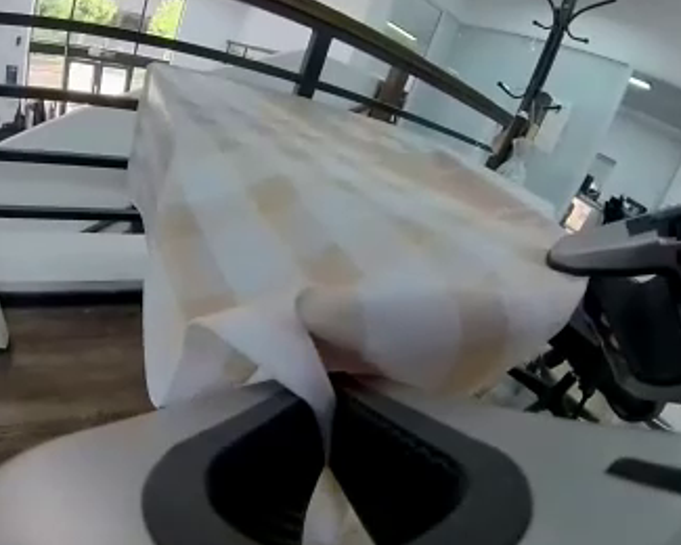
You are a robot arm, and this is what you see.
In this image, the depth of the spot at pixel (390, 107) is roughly 107.9cm.
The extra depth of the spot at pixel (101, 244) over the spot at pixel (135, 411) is 23.0cm.
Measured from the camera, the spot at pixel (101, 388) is 67.8cm away.
